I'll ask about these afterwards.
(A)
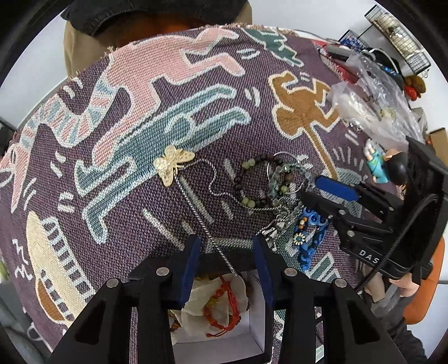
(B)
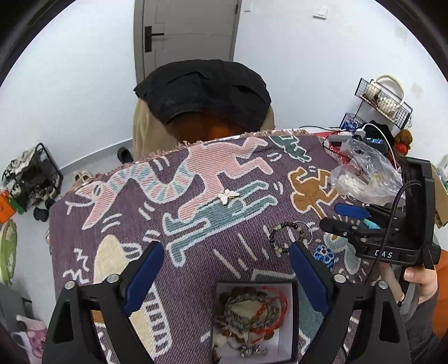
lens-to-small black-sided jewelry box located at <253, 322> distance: 7.0 in
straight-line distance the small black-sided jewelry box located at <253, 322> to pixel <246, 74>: 27.6 in
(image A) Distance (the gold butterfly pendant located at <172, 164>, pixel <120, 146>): 2.5 in
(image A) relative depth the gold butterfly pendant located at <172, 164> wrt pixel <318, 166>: -1.7 in
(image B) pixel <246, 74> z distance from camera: 20.5 in
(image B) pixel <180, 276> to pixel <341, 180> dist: 16.5 in
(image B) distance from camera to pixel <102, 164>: 53.0 in
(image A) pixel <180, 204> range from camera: 6.4 in
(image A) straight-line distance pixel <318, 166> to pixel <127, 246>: 9.7 in
